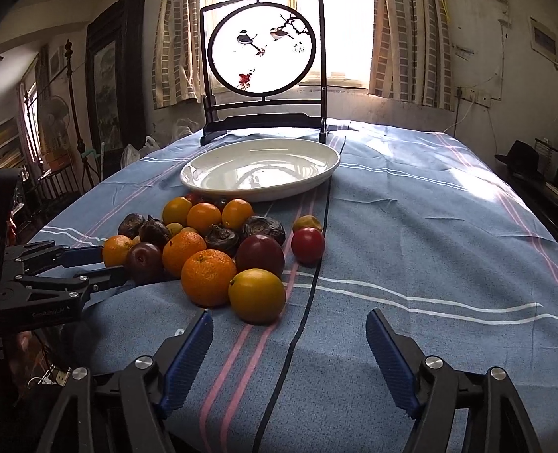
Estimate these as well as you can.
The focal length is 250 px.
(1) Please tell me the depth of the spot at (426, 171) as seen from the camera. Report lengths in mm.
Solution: Around 414 mm.
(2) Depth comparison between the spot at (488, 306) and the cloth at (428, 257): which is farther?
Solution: The cloth at (428, 257).
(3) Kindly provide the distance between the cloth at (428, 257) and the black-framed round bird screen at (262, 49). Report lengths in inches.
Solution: Around 26.0 in.
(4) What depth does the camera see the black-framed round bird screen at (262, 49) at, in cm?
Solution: Around 55.7 cm.
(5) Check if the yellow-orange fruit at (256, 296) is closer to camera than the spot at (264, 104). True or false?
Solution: True.
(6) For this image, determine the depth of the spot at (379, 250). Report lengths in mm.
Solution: Around 227 mm.
